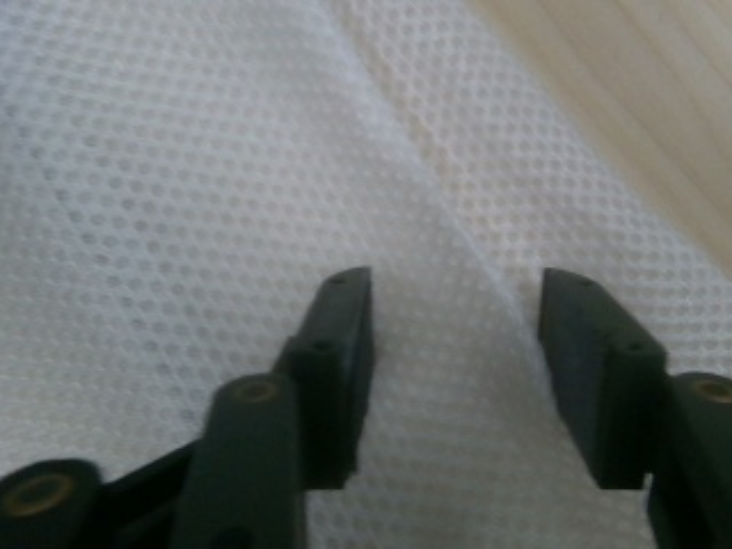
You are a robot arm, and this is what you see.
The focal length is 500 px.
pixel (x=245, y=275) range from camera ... 10.1 centimetres.
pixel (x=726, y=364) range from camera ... 10.5 centimetres.
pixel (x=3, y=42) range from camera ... 10.8 centimetres.
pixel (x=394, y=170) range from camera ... 12.6 centimetres.
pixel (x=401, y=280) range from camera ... 10.2 centimetres.
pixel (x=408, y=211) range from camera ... 12.0 centimetres.
